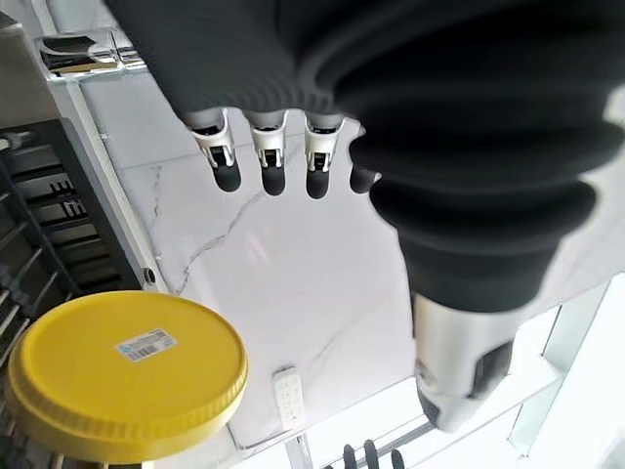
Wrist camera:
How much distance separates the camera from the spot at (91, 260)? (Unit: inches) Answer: About 14.0 inches from the camera.
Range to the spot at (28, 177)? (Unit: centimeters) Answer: Depth: 29.5 centimeters.
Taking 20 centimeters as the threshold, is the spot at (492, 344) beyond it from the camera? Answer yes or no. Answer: no
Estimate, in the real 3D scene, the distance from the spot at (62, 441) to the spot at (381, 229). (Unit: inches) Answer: 25.2 inches
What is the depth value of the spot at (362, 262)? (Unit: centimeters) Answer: Roughly 74.4 centimeters from the viewpoint.
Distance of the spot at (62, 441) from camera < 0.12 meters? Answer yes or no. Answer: no
